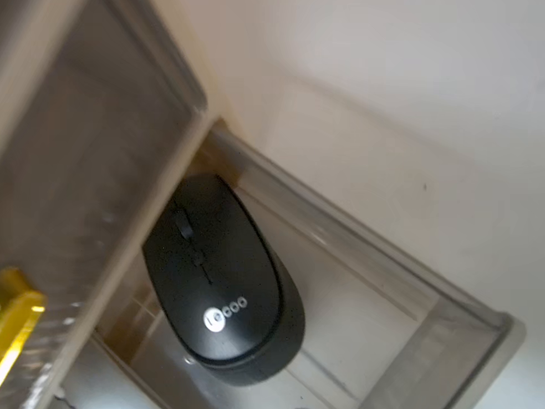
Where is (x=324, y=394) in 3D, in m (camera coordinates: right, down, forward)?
(0.023, 0.087, 0.190)

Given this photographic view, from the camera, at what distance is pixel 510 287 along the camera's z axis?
0.635 feet

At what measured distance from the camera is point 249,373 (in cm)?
16.1

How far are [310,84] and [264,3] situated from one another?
59 mm

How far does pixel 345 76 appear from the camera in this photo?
0.223m

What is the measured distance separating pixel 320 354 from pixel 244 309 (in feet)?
0.195

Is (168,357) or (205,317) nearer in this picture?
(205,317)

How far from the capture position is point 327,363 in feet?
0.633

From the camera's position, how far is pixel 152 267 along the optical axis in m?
0.164

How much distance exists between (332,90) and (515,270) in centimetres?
11.6

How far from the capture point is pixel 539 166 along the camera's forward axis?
8.05 inches

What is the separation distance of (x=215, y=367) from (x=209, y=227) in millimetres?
56

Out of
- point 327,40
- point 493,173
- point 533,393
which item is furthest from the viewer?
point 327,40

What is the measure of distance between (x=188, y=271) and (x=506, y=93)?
170mm

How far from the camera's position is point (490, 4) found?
0.736 ft

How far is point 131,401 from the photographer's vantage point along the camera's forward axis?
0.160 meters

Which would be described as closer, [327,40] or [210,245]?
[210,245]

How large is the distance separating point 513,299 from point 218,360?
13.1cm

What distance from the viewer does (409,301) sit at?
196mm

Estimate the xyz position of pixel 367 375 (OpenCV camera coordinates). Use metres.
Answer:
(0.042, 0.076, 0.190)

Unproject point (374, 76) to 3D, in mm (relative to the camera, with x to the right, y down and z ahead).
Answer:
(50, -62, 222)

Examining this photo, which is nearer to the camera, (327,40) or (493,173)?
(493,173)

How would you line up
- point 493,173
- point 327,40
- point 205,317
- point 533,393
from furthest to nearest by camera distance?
point 327,40
point 493,173
point 533,393
point 205,317
